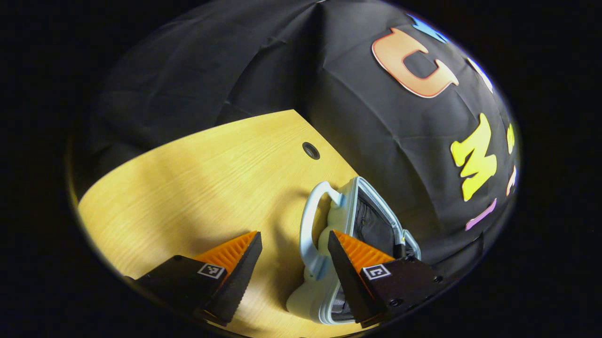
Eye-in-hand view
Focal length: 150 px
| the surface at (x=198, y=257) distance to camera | 6.6 centimetres |
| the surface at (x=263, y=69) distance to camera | 33.3 centimetres |
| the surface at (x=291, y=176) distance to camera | 22.7 centimetres |
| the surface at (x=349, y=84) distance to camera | 31.2 centimetres |
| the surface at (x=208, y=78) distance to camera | 26.4 centimetres |
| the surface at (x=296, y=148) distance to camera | 28.3 centimetres |
